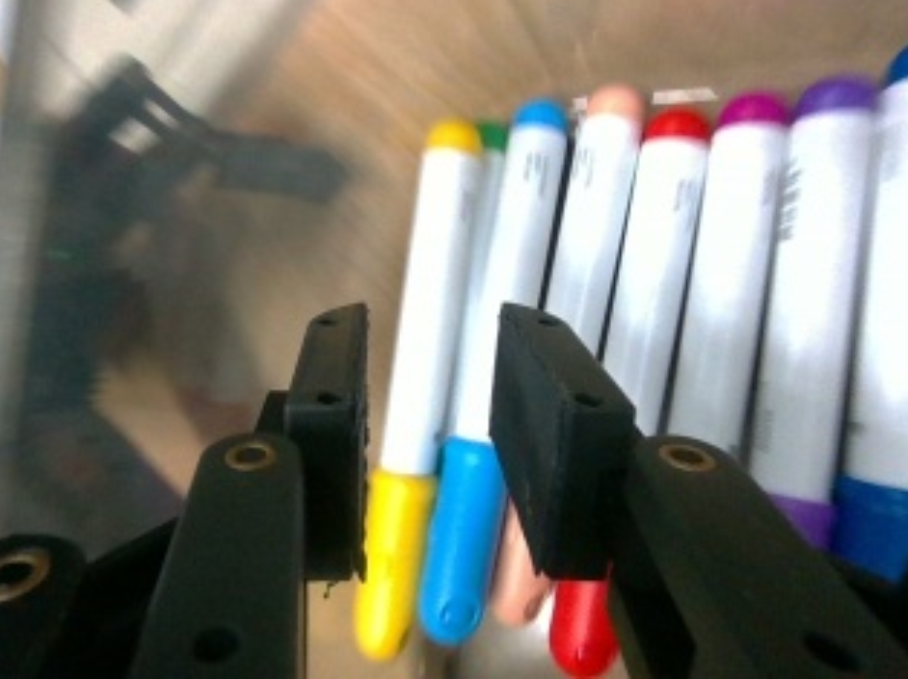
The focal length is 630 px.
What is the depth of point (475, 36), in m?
0.191
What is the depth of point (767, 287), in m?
0.137
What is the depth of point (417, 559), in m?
0.153
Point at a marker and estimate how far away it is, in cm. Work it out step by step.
Location: (435, 275)
Edges: (390, 386), (444, 394)
Apparent span = √((444 − 390)² + (394 − 386)²) = 55 px
Actual span ≈ 1.4 cm
Distance = focal length × actual span / apparent span = 630 × 1.4 / 55 = 16.0 cm
